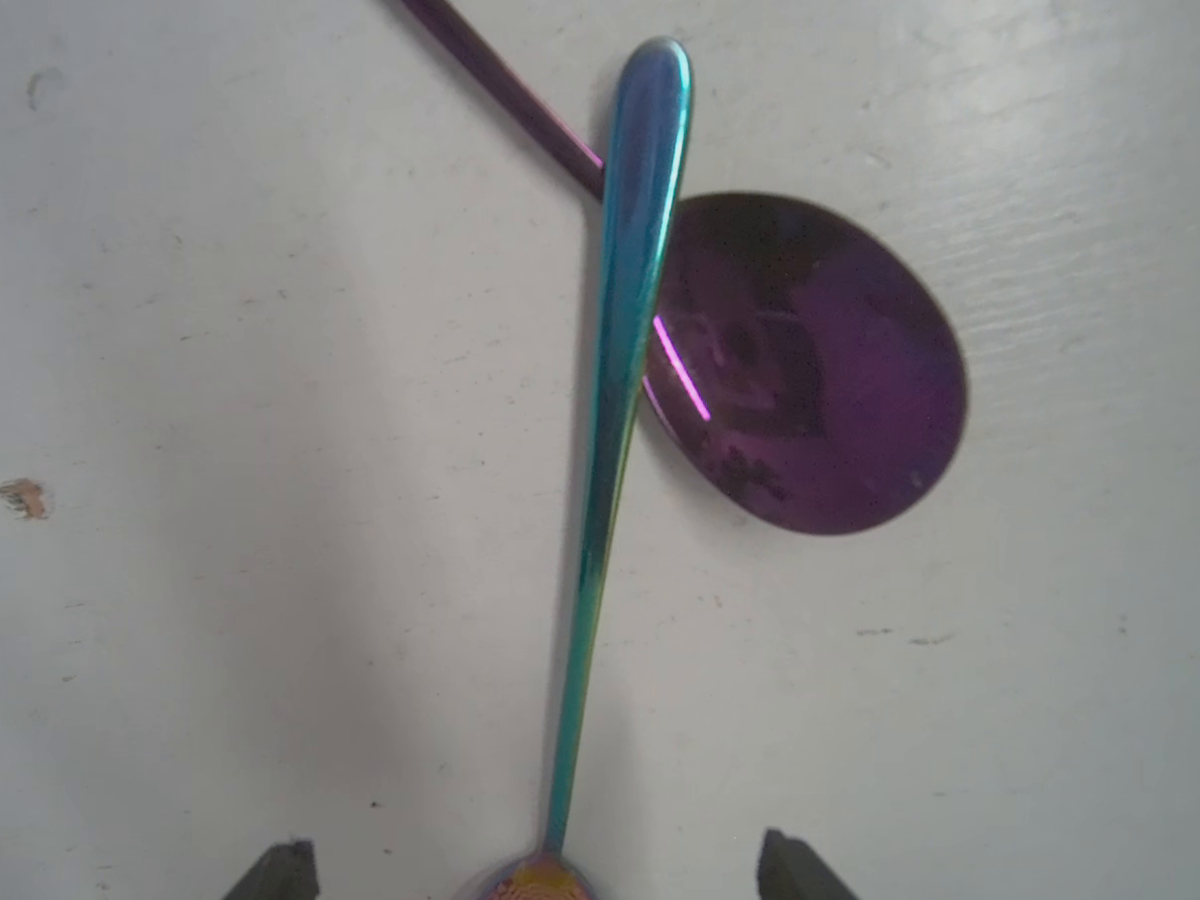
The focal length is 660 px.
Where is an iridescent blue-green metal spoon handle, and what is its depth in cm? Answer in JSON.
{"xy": [654, 86], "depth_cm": 9.4}
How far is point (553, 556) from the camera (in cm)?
13.3
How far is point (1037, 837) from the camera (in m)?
0.144
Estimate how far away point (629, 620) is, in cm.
13.7
